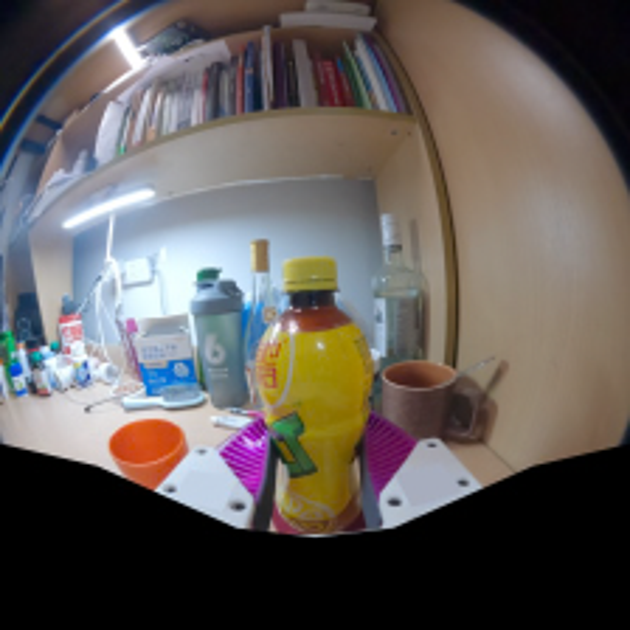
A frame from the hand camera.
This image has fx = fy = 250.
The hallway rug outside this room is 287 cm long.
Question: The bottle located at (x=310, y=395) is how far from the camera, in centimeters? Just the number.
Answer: 9.2

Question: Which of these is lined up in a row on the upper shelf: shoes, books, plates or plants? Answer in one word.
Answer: Books

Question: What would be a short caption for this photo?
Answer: Gripper at a cluttered desk

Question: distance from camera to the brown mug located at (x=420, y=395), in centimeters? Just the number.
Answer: 23.3

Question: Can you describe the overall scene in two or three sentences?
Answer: A gripper is positioned around a yellow drink bottle at a wooden desk. Cups, more bottles and assorted small items sit on the desk, which is lit by a strip light. Above it is a shelf filled with a row of books.

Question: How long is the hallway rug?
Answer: The hallway rug is 287 cm long.

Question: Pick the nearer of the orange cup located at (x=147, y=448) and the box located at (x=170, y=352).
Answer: orange cup

